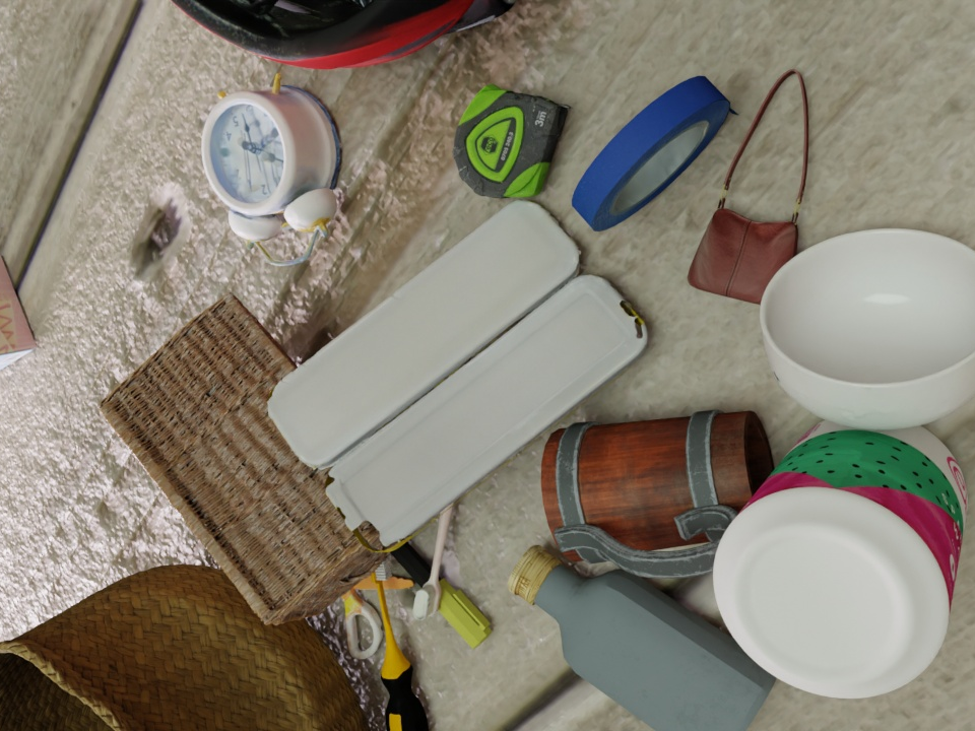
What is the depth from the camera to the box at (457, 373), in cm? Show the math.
Edges: (328, 500), (608, 280)
Real span across the line of sight ≈ 21.0 cm
Apparent span = √((608 − 328)² + (500 − 280)²) = 356 px
Focal length ≈ 930 px
Distance from the camera = focal length × real span ÷ apparent span = 930 × 21.0 ÷ 356 = 54.9 cm
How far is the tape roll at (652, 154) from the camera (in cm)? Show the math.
Edges: (583, 219), (716, 87)
Real span across the line of sight ≈ 9.7 cm
Apparent span = √((716 − 583)² + (219 − 87)²) = 187 px
Distance from the camera = focal length × real span ÷ apparent span = 930 × 9.7 ÷ 187 = 48.2 cm
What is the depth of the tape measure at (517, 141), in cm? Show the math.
Edges: (521, 93), (487, 197)
Real span across the line of sight ≈ 6.5 cm
Apparent span = √((521 − 487)² + (197 − 93)²) = 109 px
Distance from the camera = focal length × real span ÷ apparent span = 930 × 6.5 ÷ 109 = 55.5 cm
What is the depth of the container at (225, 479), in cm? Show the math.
Edges: (162, 345), (349, 589)
Real span across the line of sight ≈ 20.6 cm
Apparent span = √((349 − 162)² + (589 − 345)²) = 307 px
Distance from the camera = focal length × real span ÷ apparent span = 930 × 20.6 ÷ 307 = 62.4 cm
